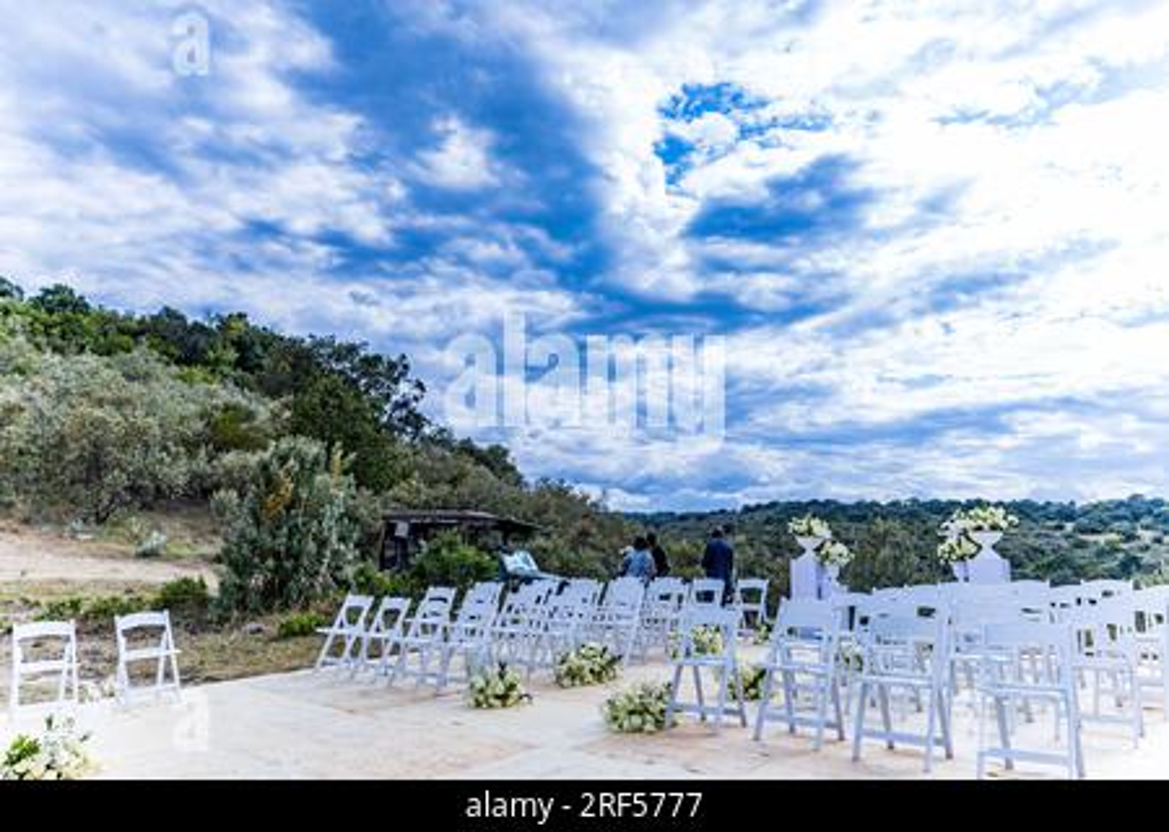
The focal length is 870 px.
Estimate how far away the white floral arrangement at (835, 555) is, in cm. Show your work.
Opposite edges: (817, 554), (853, 554)
Physical size ≈ 38.2 cm
Size in pixels = 853 - 817 = 36 px
Depth = focal length · physical size / size in pixels = 870 · 38.2 / 36 = 923.2 cm
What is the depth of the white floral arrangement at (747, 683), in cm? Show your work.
Opposite edges: (728, 684), (761, 684)
Physical size ≈ 24.1 cm
Size in pixels = 761 - 728 = 33 px
Depth = focal length · physical size / size in pixels = 870 · 24.1 / 33 = 635.4 cm
